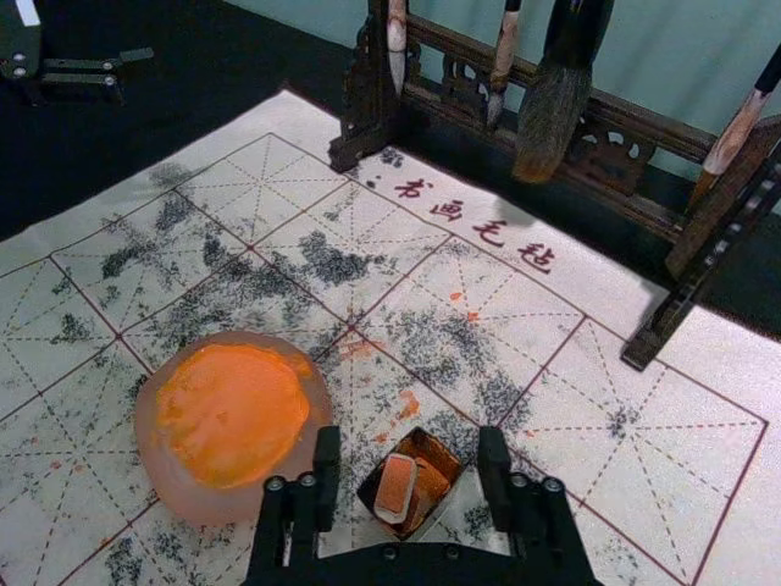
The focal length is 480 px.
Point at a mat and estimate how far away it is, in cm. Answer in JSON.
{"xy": [635, 469], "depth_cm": 22.9}
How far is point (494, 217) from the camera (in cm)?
33.7
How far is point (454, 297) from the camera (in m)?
0.296
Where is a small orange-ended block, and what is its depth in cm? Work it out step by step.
Location: (397, 490)
Opposite edges: (386, 522), (406, 455)
Apparent span = √((406 - 386)² + (522 - 455)²) = 70 px
Physical span ≈ 2.3 cm
Distance = focal length × physical span / apparent span = 480 × 2.3 / 70 = 15.8 cm
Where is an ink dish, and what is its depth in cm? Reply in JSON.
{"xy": [160, 453], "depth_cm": 22.7}
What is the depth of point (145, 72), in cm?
28.2
